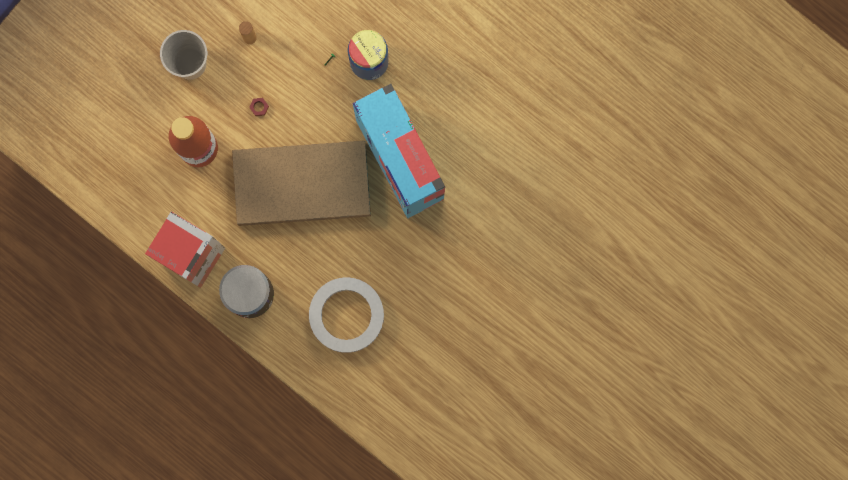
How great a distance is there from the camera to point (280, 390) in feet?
13.465

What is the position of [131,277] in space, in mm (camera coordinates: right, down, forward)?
(-556, 71, 4121)

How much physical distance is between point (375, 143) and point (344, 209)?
0.185 m

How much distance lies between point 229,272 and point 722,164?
77.1cm

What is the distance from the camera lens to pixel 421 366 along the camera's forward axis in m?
3.291

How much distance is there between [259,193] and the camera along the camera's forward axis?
3.282 m

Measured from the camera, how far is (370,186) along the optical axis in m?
3.314

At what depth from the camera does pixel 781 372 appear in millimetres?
3292

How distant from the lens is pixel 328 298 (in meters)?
3.297

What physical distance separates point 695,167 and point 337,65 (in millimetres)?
571

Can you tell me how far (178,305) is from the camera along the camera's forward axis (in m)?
4.117

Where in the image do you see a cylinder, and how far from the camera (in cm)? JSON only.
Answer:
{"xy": [247, 32], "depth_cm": 324.8}

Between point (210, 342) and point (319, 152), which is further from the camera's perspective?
point (210, 342)

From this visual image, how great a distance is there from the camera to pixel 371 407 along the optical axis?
3.286 meters

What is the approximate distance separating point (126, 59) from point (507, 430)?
81.4 cm

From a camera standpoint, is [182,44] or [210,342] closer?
[182,44]

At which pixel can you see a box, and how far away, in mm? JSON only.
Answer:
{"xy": [399, 151], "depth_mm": 3128}

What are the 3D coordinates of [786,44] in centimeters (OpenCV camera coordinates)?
(55.8, -30.1, 333.3)
